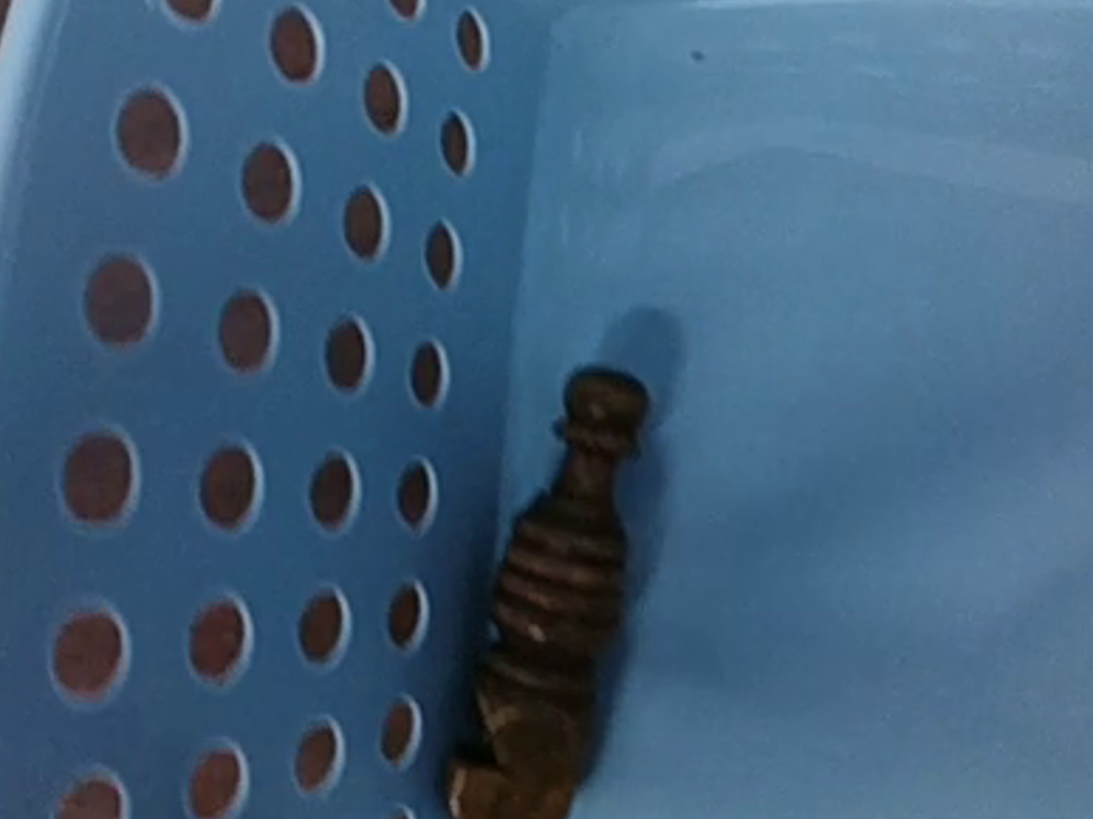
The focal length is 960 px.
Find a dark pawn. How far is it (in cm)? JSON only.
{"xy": [557, 605], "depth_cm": 11.5}
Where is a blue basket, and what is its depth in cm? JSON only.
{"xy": [1020, 111], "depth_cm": 11.7}
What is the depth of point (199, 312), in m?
0.08
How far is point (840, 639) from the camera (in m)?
0.12
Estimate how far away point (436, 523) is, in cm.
11.8
